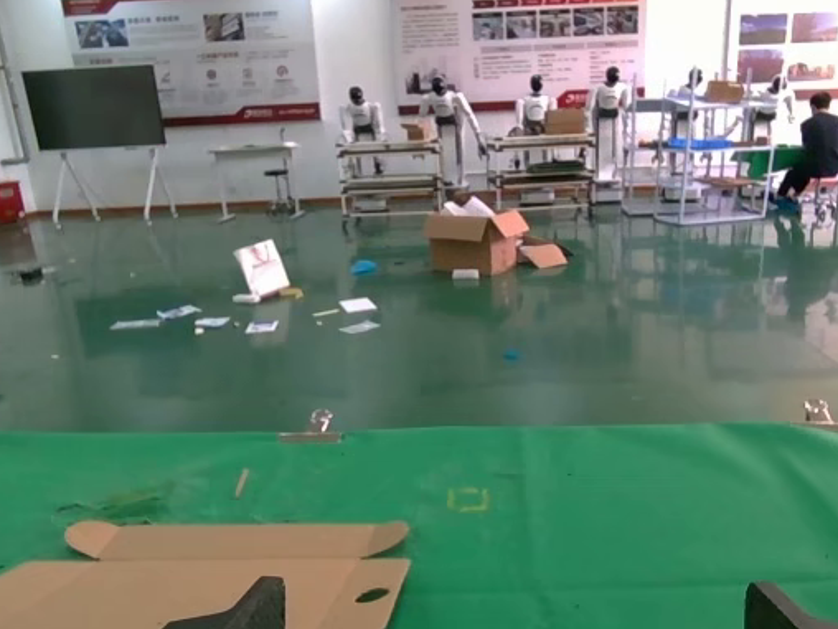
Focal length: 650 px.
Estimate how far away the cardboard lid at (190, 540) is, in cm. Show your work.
Physical span ≈ 29.8 cm
Edge pixels: (66, 540), (400, 542)
Span in the image = √((400 − 66)² + (542 − 540)²) = 334 px
Depth = focal length × physical span ÷ span in the image = 650 × 29.8 ÷ 334 = 58.0 cm
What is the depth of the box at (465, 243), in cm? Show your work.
Physical span ≈ 58.8 cm
Edge pixels: (429, 243), (515, 243)
Span in the image = 515 − 429 = 86 px
Depth = focal length × physical span ÷ span in the image = 650 × 58.8 ÷ 86 = 444.4 cm
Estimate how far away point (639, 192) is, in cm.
705.6
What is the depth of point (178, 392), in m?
2.927
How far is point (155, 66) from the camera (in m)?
6.769
